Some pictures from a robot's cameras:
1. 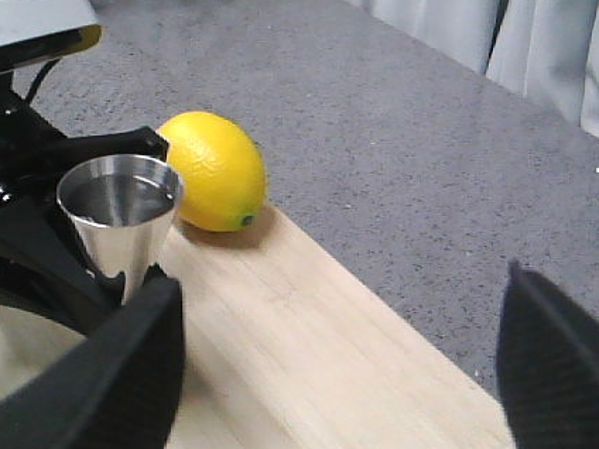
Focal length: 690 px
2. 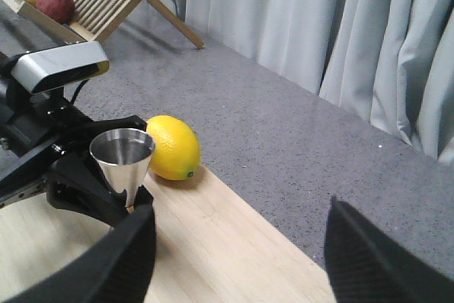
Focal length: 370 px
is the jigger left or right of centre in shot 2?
left

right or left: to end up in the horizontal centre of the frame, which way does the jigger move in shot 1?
right

